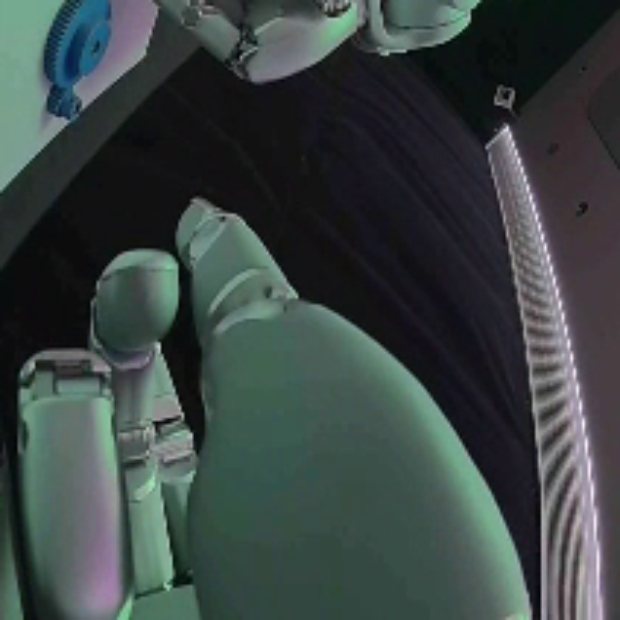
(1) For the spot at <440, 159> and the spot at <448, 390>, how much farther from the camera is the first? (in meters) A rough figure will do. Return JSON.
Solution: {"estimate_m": 0.8}
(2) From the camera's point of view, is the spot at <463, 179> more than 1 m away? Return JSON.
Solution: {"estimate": true}
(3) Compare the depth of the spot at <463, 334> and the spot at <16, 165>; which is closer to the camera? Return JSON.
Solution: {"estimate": "spot at <16, 165>"}
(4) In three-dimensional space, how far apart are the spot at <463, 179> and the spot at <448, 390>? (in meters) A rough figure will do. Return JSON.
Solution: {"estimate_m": 1.4}
